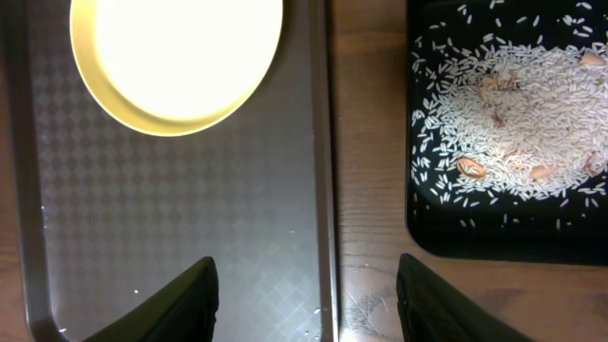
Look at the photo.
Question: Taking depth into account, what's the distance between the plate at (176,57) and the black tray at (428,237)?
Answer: Approx. 249mm.

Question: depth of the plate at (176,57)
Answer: Approx. 259mm.

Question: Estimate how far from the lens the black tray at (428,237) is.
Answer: Approx. 227mm.

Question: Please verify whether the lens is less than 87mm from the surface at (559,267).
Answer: No.

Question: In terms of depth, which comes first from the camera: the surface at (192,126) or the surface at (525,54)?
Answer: The surface at (525,54).

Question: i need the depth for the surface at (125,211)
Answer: Approx. 279mm.

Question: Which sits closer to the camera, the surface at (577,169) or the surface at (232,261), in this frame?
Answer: The surface at (577,169).

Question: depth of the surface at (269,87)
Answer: Approx. 246mm.

